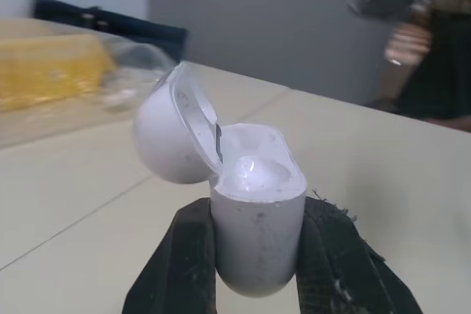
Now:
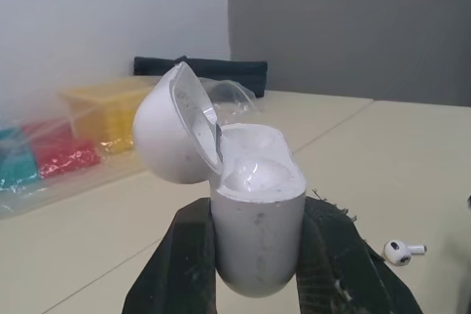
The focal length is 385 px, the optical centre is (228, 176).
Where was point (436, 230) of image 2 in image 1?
hidden
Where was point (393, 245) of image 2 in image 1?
hidden
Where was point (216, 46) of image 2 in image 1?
[130, 0]
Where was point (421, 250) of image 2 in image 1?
hidden
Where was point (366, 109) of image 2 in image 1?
[282, 96]
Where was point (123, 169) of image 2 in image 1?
[15, 134]
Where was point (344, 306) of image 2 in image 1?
on the gripper
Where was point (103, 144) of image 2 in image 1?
out of view
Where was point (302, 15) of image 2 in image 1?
out of view
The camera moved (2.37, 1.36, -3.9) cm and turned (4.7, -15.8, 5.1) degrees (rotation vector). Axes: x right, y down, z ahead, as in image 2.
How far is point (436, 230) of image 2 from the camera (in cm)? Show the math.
In image 1: hidden, so can't triangulate
Depth ≈ 28.8 cm
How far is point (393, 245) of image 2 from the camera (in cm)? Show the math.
In image 1: hidden, so can't triangulate
Depth ≈ 26.7 cm
